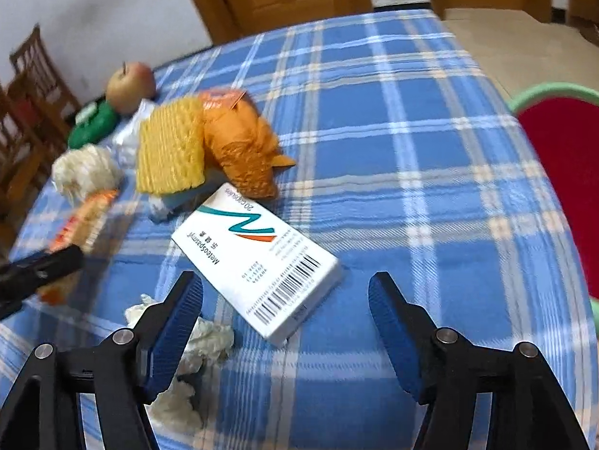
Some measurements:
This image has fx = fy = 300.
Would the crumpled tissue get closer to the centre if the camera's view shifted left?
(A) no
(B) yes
B
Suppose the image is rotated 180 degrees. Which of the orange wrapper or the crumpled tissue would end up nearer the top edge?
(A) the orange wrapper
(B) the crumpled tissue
B
